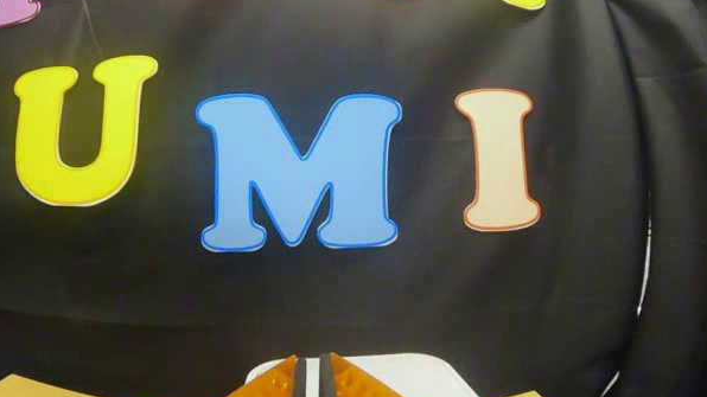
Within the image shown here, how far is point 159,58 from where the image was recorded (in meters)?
0.547

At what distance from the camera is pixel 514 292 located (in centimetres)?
71.0

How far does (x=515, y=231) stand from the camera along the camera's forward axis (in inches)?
27.82

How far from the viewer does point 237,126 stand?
1.956 feet

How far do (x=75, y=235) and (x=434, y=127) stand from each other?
0.683 metres

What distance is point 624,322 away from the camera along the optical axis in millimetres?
720

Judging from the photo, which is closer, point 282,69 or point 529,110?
point 282,69

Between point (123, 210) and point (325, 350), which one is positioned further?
point (325, 350)

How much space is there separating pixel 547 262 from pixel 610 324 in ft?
0.962

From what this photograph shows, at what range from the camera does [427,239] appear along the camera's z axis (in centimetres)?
67.5

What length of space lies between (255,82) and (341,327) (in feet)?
1.692

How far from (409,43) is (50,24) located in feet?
2.286

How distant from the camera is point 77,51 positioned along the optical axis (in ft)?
1.619

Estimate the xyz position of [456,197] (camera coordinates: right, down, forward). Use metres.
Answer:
(0.190, -0.002, 0.681)

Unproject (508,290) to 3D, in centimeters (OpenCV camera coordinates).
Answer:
(32.0, 21.1, 70.8)

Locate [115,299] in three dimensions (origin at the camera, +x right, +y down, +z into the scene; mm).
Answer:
(-421, 208, 559)

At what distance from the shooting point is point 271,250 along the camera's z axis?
623mm

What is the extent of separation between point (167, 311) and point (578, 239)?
0.844m

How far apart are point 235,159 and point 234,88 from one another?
139 millimetres

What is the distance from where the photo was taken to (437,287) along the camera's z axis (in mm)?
681
